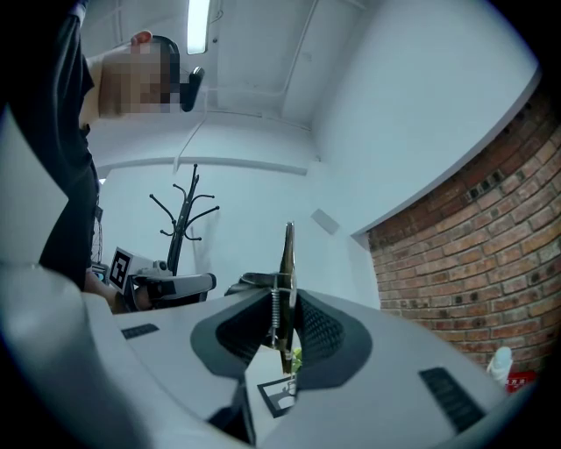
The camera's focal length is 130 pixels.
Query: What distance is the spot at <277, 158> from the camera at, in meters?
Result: It's 1.203m away.
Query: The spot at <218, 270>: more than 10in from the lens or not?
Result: Yes.
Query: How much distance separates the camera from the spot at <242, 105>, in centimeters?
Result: That's 145.4cm.
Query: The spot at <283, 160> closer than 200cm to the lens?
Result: Yes.
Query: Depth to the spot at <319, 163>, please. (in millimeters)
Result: Roughly 1184mm from the viewpoint.
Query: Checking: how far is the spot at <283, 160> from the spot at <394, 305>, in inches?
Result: approx 56.9in
